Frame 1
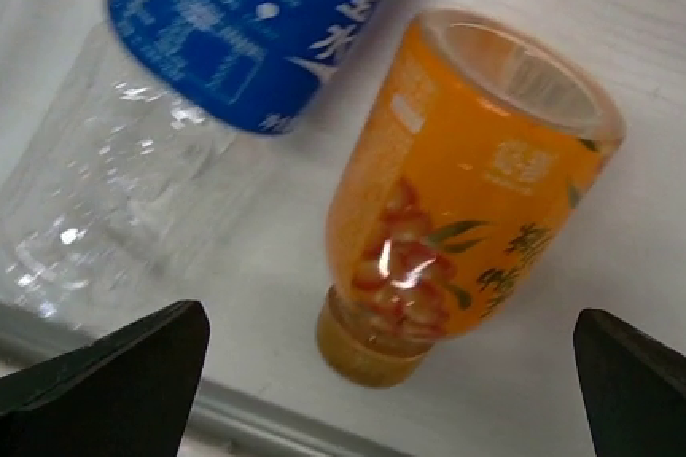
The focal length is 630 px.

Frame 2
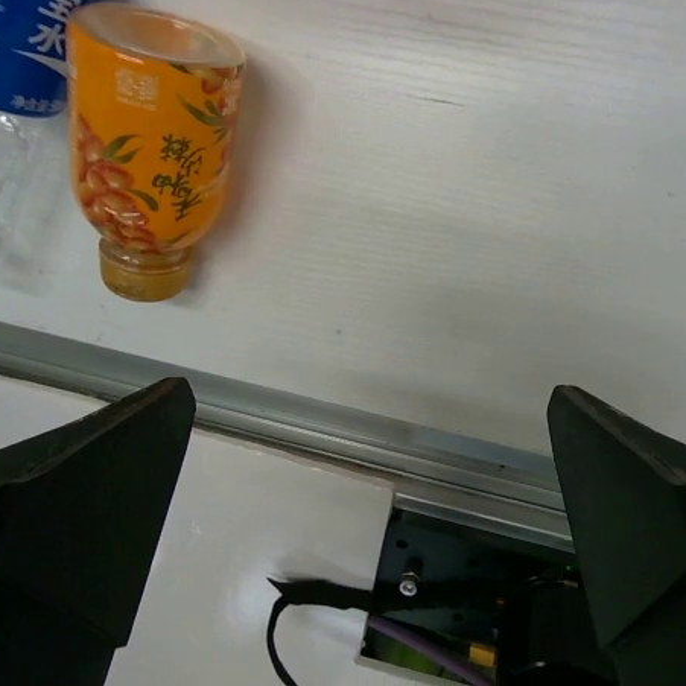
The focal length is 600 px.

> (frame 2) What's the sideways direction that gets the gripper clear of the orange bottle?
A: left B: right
B: right
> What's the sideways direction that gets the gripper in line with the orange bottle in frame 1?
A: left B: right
B: right
